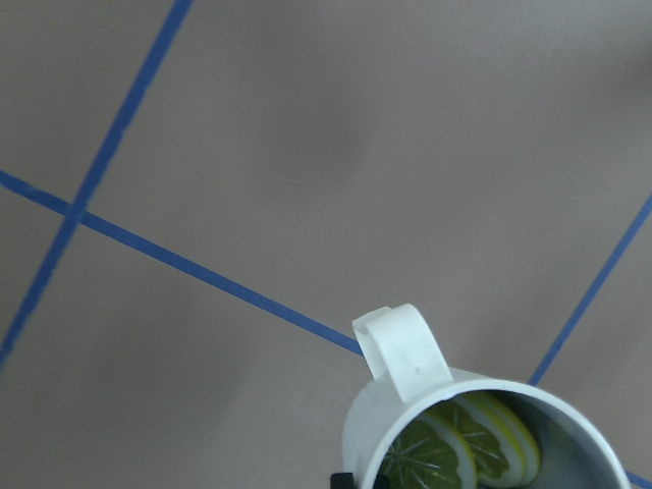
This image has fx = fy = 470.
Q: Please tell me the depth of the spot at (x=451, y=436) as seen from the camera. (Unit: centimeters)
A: 16.7cm
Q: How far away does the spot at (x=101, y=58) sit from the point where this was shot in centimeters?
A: 30.9cm
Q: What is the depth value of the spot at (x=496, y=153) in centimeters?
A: 36.8cm
